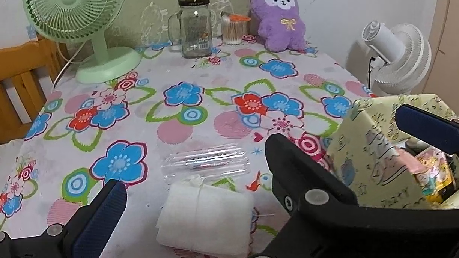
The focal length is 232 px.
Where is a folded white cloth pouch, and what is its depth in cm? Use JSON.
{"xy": [204, 218], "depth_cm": 20.3}
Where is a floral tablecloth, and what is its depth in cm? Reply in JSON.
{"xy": [185, 124], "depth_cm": 34.4}
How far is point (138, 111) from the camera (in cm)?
37.5
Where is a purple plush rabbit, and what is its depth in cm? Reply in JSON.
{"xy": [277, 16], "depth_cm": 53.1}
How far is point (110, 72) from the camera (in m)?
0.466
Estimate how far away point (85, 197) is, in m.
0.240
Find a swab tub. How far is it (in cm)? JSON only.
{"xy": [234, 28], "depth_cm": 56.9}
